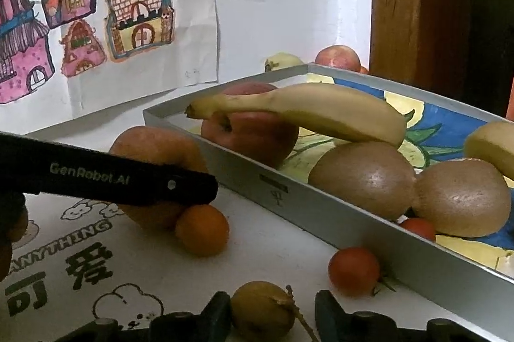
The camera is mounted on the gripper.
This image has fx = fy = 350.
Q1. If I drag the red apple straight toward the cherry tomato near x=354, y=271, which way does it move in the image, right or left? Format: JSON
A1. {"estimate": "right"}

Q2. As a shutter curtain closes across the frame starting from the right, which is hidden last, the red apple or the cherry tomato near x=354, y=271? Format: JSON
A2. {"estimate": "the red apple"}

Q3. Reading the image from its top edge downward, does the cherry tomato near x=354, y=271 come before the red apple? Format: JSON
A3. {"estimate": "no"}

